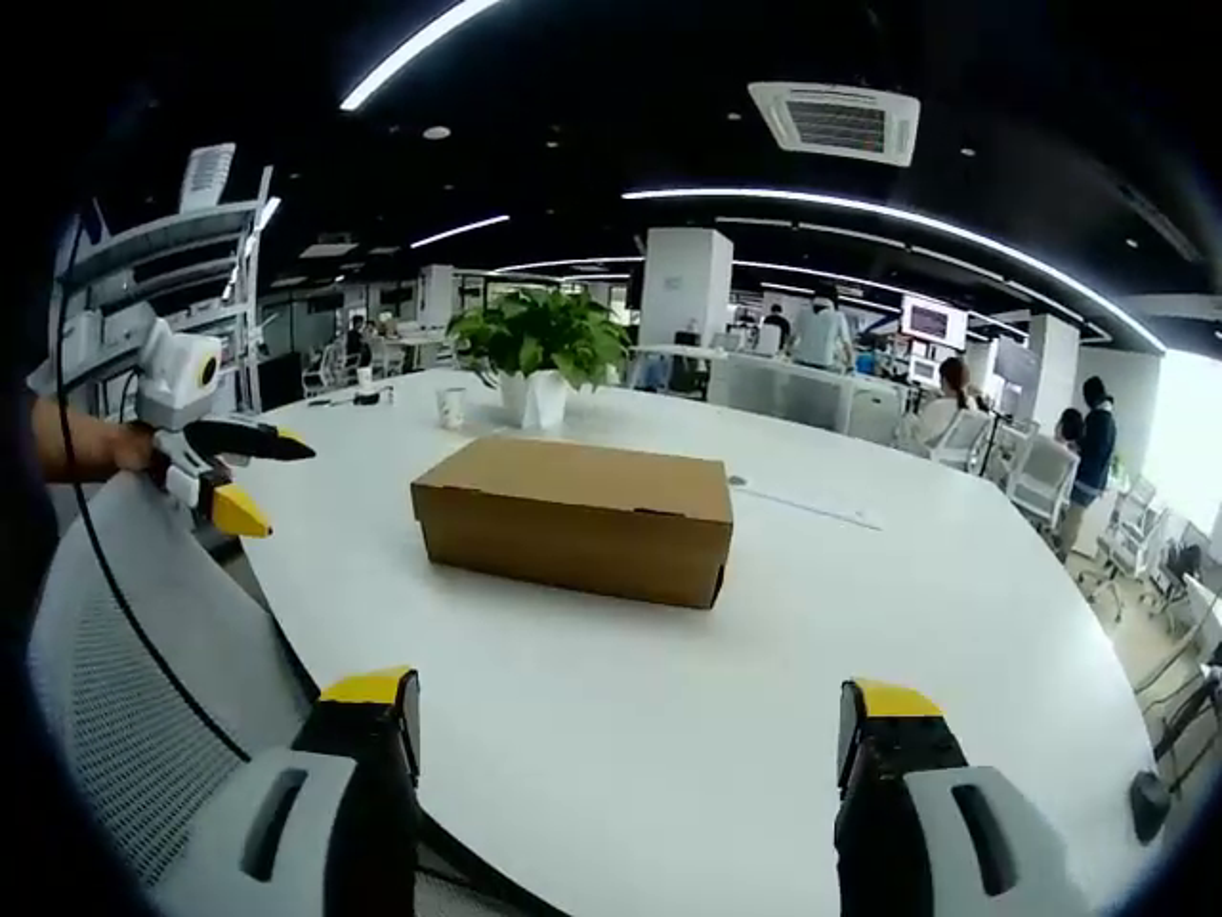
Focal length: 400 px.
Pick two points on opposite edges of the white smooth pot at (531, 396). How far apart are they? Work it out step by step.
Real size: about 14.0 cm
Edge pixels: (502, 402), (565, 399)
Apparent size = sqrt((565 - 502)^2 + (402 - 399)^2) = 63 px
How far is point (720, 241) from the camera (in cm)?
499.8
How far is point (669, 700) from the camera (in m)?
0.256
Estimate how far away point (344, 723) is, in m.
0.065
